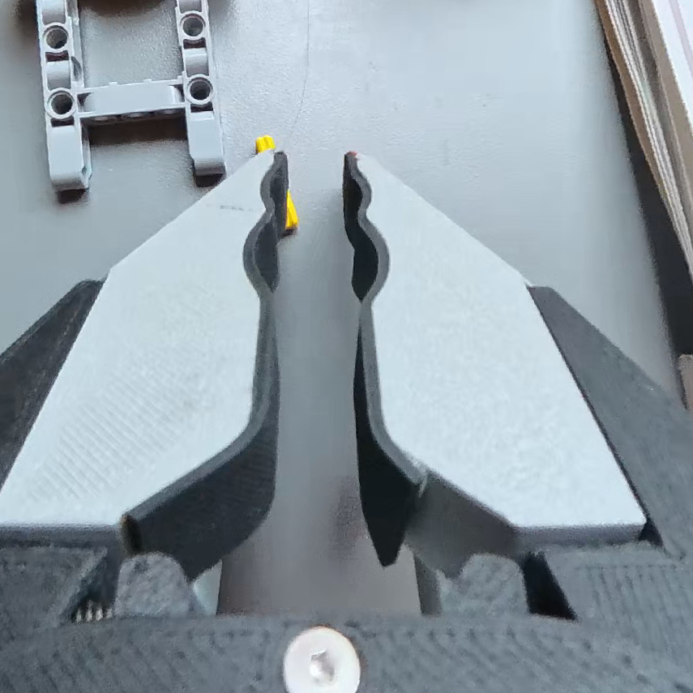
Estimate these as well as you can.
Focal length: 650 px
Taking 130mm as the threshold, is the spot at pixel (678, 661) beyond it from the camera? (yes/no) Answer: No.
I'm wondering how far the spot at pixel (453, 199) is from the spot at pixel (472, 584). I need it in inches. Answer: 4.4in or so.
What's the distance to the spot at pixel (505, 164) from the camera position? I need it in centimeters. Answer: That's 15.9cm.
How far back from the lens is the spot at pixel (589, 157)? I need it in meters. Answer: I'd say 0.161m.
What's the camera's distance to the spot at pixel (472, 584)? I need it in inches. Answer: It's about 2.5in away.
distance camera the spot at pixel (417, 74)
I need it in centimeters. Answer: Around 15.9cm.
